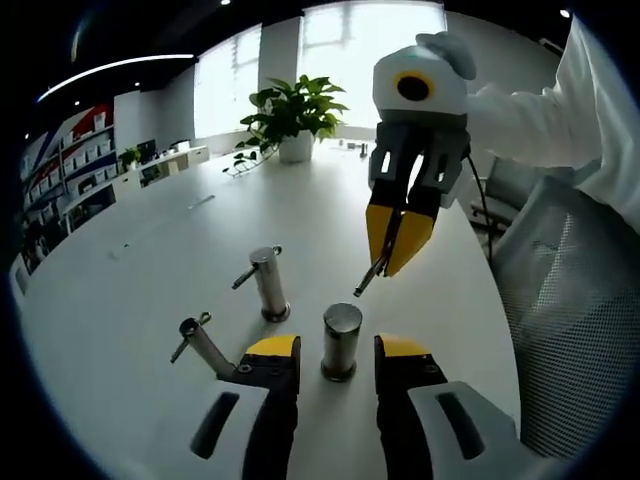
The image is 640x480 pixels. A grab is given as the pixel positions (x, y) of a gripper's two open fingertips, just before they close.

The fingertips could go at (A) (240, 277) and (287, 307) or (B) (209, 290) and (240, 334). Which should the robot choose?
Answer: A

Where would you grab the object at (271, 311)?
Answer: [[240, 272], [306, 291]]

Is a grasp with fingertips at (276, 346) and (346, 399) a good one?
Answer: No

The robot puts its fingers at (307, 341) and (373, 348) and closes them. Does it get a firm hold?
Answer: Yes

